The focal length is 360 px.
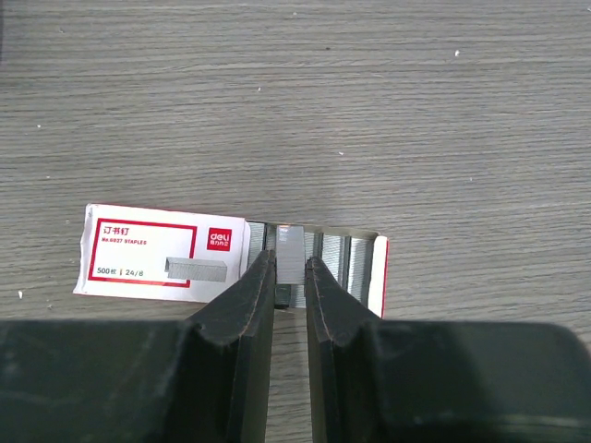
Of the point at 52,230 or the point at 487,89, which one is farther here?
the point at 487,89

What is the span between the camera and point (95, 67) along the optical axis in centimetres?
17.8

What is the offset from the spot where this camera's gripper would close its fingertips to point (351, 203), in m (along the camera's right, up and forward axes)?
(0.030, 0.027, 0.029)

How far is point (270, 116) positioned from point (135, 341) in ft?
0.532

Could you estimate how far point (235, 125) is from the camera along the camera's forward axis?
18.0cm

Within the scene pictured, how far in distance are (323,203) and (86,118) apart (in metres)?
0.122

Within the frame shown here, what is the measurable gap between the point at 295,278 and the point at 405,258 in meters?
0.065

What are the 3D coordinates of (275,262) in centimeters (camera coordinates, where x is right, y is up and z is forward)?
(-0.8, -1.6, 14.4)

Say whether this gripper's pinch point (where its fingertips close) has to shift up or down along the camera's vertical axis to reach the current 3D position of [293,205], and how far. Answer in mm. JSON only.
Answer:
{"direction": "up", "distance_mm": 26}

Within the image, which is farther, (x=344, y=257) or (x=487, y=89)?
(x=487, y=89)

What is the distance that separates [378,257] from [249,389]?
0.112 metres

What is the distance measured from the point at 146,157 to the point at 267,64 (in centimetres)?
7.8

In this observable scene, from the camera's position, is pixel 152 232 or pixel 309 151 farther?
pixel 309 151

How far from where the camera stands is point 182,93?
0.591ft

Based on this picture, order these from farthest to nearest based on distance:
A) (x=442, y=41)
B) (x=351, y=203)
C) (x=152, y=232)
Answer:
1. (x=442, y=41)
2. (x=351, y=203)
3. (x=152, y=232)

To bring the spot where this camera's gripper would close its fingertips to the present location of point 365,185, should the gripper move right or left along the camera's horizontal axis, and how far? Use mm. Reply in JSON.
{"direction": "right", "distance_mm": 37}

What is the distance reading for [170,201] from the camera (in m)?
0.170

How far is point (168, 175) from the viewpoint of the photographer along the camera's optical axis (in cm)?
17.2

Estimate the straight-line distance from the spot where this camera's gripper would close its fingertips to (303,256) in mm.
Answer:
7

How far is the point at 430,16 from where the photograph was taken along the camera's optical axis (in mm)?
203

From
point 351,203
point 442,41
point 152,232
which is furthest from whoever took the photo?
point 442,41

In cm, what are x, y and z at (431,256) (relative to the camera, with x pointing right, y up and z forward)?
(6.7, -1.7, 17.8)

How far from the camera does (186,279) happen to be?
0.504 ft

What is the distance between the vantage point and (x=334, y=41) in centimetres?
19.4

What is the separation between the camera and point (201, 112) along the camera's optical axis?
0.179 meters

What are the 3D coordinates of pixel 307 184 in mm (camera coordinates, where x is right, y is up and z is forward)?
(5, 18, 178)

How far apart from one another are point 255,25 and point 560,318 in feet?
0.713
